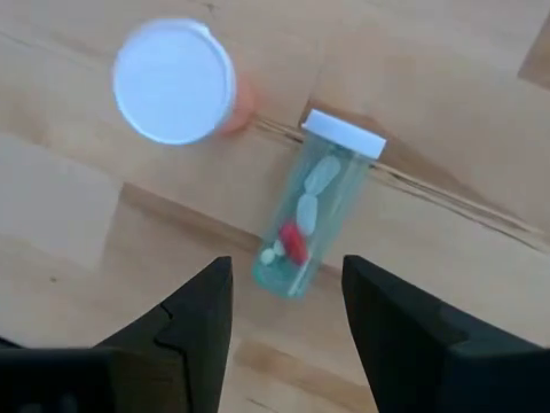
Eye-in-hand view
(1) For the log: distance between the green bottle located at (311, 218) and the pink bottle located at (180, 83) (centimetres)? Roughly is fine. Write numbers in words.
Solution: eight centimetres
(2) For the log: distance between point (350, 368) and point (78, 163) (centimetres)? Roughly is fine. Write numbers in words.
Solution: fourteen centimetres
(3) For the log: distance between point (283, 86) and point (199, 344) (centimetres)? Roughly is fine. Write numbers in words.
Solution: ten centimetres
